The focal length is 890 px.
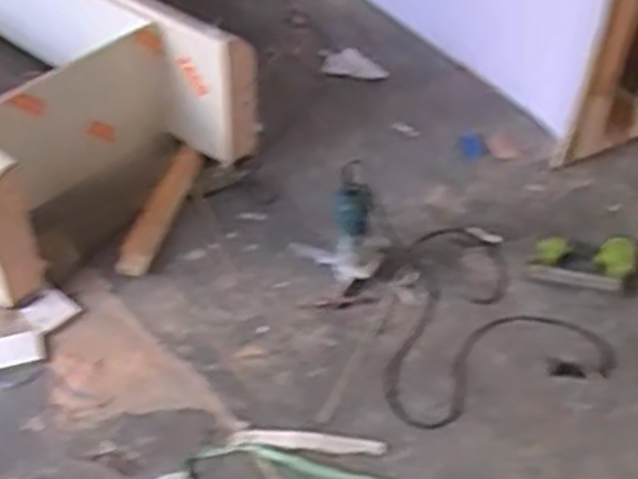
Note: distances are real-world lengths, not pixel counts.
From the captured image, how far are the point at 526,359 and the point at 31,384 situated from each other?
105.0 cm

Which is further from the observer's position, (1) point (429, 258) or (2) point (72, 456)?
(1) point (429, 258)

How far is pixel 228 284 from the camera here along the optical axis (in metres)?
2.091

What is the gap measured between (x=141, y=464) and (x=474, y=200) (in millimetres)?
1112

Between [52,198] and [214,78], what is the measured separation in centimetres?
51.3

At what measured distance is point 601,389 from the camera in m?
1.917

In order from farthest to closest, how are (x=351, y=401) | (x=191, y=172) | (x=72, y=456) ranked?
(x=191, y=172) → (x=351, y=401) → (x=72, y=456)

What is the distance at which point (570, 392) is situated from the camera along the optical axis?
1.887m

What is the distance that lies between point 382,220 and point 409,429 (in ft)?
1.889

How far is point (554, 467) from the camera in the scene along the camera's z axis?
173.7 centimetres

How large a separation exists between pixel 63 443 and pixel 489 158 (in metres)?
1.397

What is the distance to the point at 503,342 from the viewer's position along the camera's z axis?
1981 mm

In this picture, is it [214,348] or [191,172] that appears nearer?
[214,348]

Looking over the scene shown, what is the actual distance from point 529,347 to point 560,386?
0.114m

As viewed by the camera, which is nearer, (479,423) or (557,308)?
(479,423)

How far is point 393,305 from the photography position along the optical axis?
6.732 ft

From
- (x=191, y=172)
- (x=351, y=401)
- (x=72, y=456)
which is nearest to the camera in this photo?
(x=72, y=456)

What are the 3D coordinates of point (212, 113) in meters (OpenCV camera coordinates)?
(-0.280, -0.331, 2.321)

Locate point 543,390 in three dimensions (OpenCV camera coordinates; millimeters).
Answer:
(450, 308, 1879)

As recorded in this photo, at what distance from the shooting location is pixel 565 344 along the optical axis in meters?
1.990

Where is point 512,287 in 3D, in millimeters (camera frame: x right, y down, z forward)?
(434, 111, 2101)

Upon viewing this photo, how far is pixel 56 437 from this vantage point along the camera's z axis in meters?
1.744

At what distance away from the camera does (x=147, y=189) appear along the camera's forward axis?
2.335 meters
